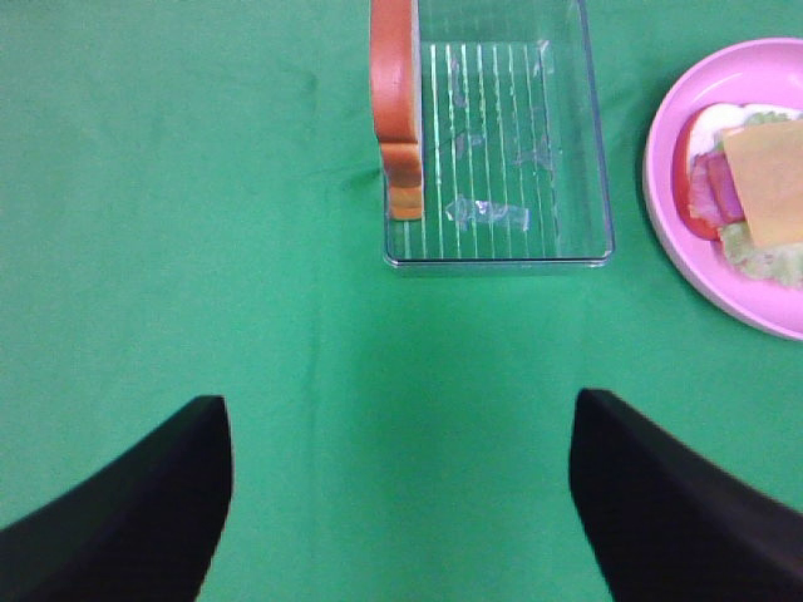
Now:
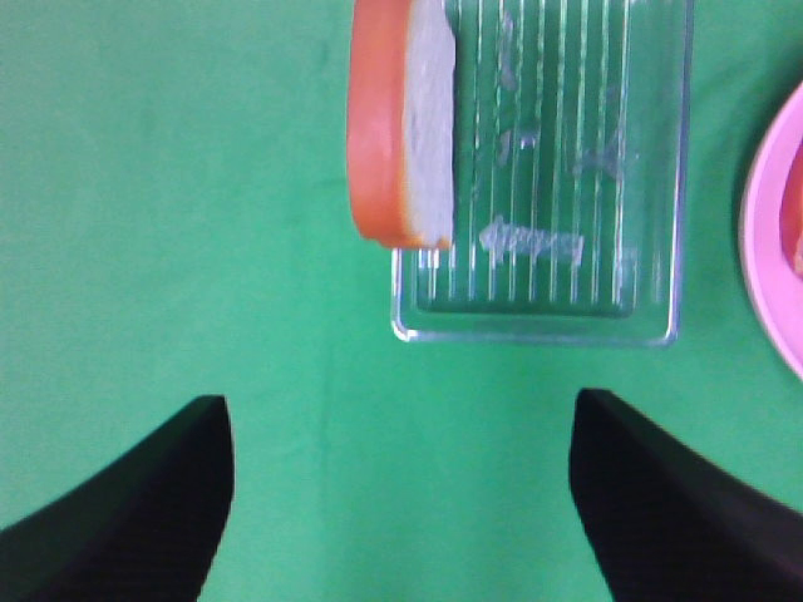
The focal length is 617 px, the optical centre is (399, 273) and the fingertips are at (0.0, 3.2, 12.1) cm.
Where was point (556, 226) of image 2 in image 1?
[507, 201]
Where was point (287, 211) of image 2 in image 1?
[280, 195]
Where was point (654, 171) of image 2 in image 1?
[574, 162]
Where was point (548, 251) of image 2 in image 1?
[502, 219]
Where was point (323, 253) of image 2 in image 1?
[311, 228]
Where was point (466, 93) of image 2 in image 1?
[426, 108]
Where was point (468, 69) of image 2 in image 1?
[427, 94]
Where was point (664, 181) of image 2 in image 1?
[583, 169]
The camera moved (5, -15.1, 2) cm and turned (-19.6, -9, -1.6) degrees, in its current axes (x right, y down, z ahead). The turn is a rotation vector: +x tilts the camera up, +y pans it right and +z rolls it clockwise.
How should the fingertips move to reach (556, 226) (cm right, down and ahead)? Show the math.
Match in image 1: (507, 201)
Lens distortion: small
Corrected for the turn = (507, 201) rotated by (19.6, 9, 1.6) degrees = (635, -35)
Parallax in y = -35 − 226 = -261 px
Pixels from centre = -35 − 273 = -308 px
Depth = (focal length × move down − pixels from centre × move ahead) / parallax = (617 × (-15.1) − (-308) × 2) / (-261) = (-9316.7 − (-616)) / (-261) = -8700.7 / (-261) = 33.3 cm
Right of the camera = (x − centre x) × depth / focal length = (556 − 399) × 33.3 / 617 = 8.5 cm
Down from the camera = (y − centre y) × depth / focal length = (226 − 273) × 33.3 / 617 = -2.5 cm
Offset = (right, down, depth) − fingertips = (8.5, -2.5, 33.3) − (0.0, 3.2, 12.1) = (8.5, -5.7, 21.2) cm
Between the fingers? no
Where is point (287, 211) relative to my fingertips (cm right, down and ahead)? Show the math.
Match in image 1: (280, 195)
Lens distortion: small
Corrected for the turn = (280, 195) rotated by (19.6, 9, 1.6) degrees = (377, -38)
Parallax in y = -38 − 211 = -249 px
Pixels from centre = -38 − 273 = -311 px
Depth = (focal length × move down − pixels from centre × move ahead) / parallax = (617 × (-15.1) − (-311) × 2) / (-249) = (-9316.7 − (-622)) / (-249) = -8694.7 / (-249) = 34.9 cm
Right of the camera = (x − centre x) × depth / focal length = (287 − 399) × 34.9 / 617 = -6.3 cm
Down from the camera = (y − centre y) × depth / focal length = (211 − 273) × 34.9 / 617 = -3.5 cm
Offset = (right, down, depth) − fingertips = (-6.3, -3.5, 34.9) − (0.0, 3.2, 12.1) = (-6.3, -6.7, 22.8) cm
Between the fingers? no
